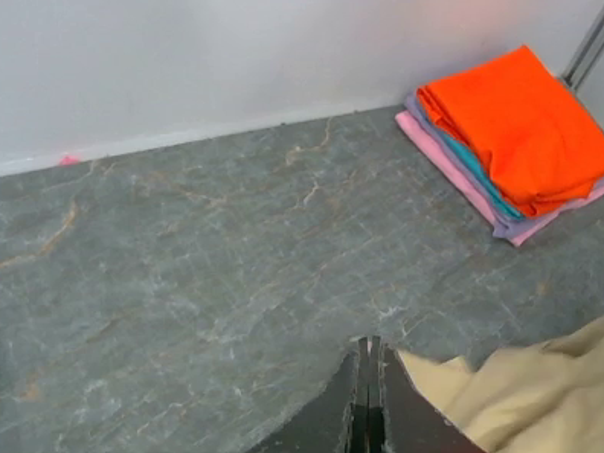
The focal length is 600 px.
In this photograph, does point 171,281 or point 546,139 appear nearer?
point 171,281

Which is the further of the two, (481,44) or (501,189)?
(481,44)

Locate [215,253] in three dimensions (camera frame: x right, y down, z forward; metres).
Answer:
(-0.096, 0.032, 0.693)

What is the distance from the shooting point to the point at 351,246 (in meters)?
0.720

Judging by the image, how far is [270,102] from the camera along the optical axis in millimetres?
799

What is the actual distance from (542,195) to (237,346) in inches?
15.73

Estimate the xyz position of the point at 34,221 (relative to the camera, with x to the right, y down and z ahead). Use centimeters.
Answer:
(-28.9, -0.3, 69.1)

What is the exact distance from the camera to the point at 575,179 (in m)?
0.736

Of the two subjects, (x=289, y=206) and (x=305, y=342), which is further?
(x=289, y=206)

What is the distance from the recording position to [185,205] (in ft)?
2.383

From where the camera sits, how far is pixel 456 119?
754 millimetres

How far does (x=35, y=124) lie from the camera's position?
2.300 ft

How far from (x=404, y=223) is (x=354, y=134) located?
0.500 feet

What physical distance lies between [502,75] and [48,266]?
0.612m

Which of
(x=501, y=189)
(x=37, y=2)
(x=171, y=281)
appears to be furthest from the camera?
(x=501, y=189)

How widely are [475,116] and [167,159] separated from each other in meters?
0.390

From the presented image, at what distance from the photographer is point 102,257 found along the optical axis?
0.676 metres

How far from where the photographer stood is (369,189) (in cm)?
77.4

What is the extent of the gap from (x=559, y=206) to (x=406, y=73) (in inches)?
11.12

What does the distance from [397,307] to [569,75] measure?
0.572 metres

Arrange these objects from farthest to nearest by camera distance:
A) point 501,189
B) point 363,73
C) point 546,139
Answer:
point 363,73
point 546,139
point 501,189

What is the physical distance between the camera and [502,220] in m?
0.738

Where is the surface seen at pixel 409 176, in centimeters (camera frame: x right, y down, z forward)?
(14.4, -6.7, 79.4)
